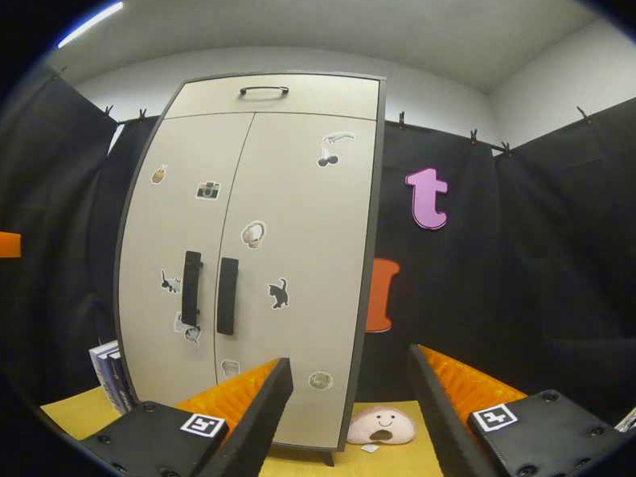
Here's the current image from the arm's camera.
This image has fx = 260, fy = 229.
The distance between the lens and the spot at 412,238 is 99.7 centimetres.
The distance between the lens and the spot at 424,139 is 110.5 centimetres.
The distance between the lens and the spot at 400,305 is 95.4 centimetres.
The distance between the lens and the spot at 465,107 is 180.4 centimetres.
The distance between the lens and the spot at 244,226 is 46.7 centimetres.
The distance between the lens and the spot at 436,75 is 190.9 centimetres.
